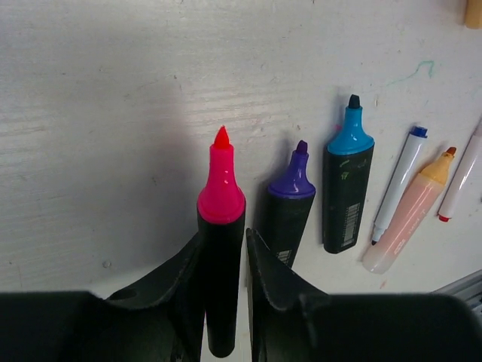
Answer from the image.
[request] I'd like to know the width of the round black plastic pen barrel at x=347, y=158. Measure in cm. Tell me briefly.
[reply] Looks like 2.6cm.
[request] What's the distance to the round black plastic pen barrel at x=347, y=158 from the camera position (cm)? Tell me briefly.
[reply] About 14.8cm from the camera.
